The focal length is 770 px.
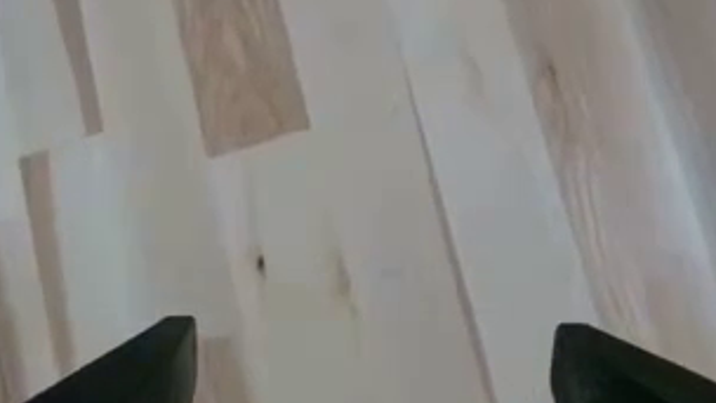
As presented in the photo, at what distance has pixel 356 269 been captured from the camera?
12.02 inches

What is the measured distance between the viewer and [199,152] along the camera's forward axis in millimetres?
324

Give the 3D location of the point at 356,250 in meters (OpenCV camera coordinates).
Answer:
(-0.001, 0.020, 0.306)

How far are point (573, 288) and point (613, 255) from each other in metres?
0.02

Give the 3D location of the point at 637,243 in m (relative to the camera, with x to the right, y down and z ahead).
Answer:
(0.103, 0.016, 0.289)

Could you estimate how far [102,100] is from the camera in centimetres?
33.5

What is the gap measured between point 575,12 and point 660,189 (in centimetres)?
7.6

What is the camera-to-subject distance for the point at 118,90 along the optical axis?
0.33m

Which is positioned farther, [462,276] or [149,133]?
[149,133]

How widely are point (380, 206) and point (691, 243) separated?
0.12m

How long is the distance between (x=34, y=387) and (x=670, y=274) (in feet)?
0.86

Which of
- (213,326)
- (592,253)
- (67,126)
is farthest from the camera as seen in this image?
(67,126)

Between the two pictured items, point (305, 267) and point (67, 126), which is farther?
point (67, 126)

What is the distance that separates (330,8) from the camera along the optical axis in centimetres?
32.3

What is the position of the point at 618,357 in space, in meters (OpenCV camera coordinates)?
(0.031, 0.019, 0.094)

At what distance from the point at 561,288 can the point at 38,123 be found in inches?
9.29

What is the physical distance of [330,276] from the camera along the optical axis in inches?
12.07

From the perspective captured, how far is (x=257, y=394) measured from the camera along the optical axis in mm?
304

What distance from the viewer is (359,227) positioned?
0.31 metres

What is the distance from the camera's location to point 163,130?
1.075 feet

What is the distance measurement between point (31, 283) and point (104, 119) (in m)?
0.08

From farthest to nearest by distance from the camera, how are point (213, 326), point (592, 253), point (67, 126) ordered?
point (67, 126) > point (213, 326) > point (592, 253)

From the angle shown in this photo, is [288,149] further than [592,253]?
Yes
